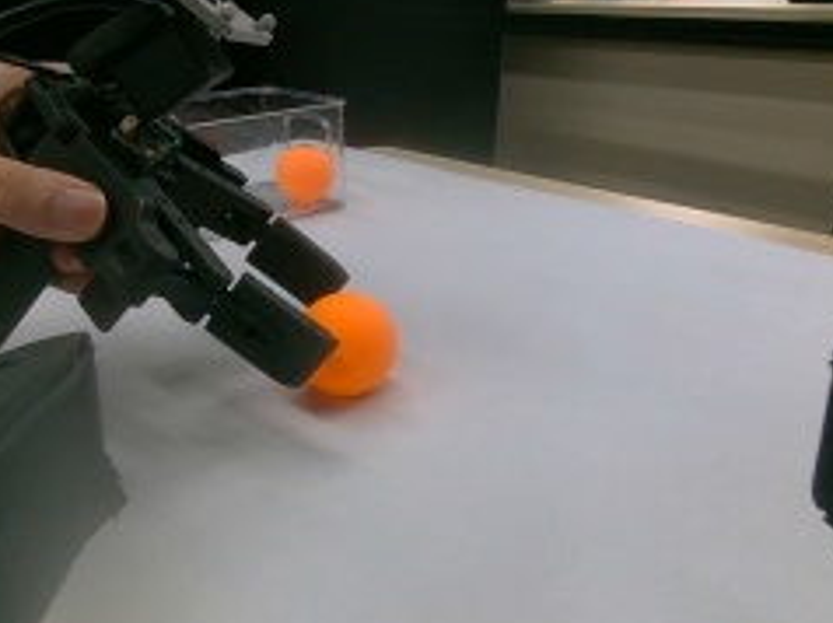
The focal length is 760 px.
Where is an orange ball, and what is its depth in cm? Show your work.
Position in the image: (348, 313)
Edge pixels: (353, 292), (353, 393)
Size in the image = 393 - 292 = 101 px
Real size ≈ 3.8 cm
Distance from the camera = focal length × real size / size in the image = 760 × 3.8 / 101 = 28.6 cm
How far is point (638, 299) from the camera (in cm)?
37.2
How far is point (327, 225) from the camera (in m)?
0.490
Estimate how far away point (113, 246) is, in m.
0.237
